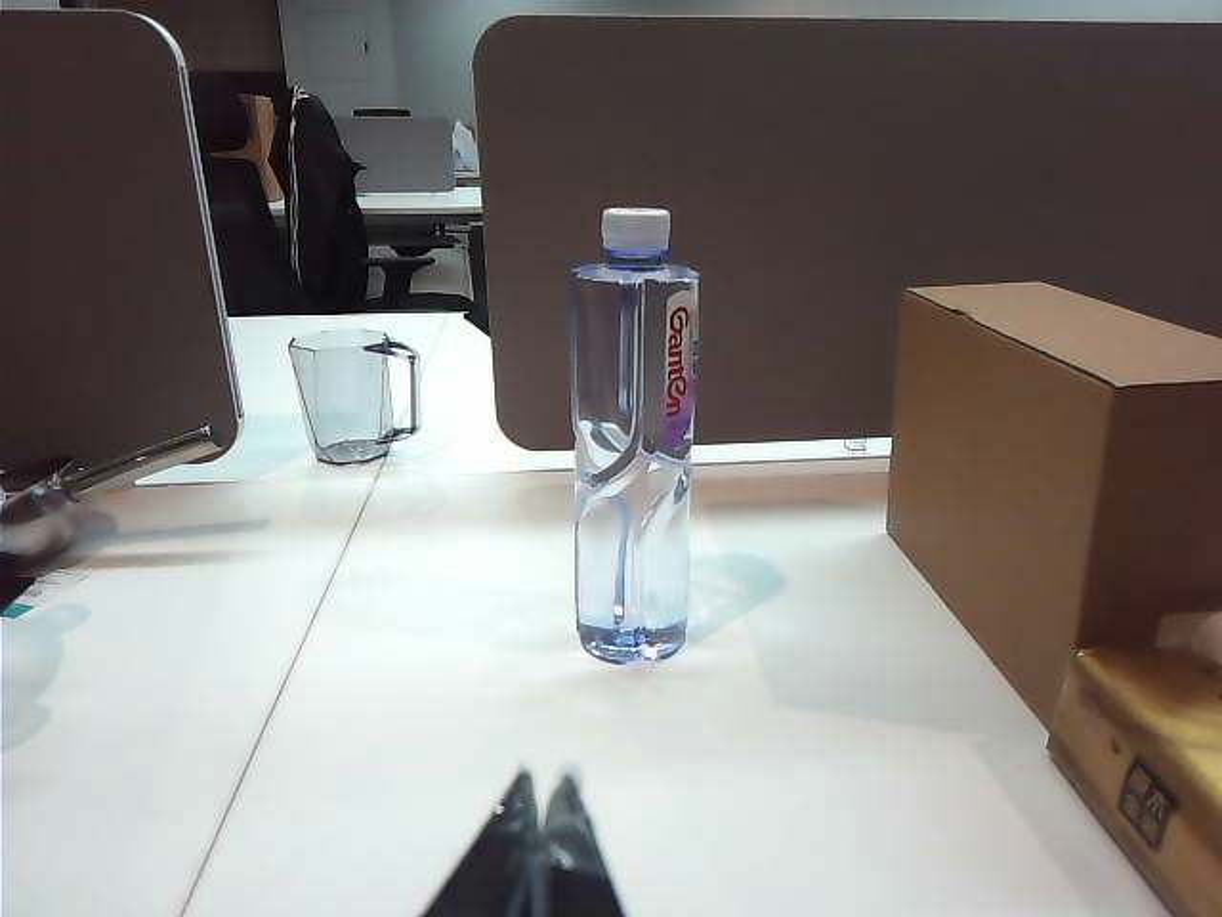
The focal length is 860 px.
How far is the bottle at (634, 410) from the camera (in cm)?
44.5
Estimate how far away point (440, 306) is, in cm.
326.1
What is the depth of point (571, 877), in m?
0.08
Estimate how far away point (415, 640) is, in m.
0.49
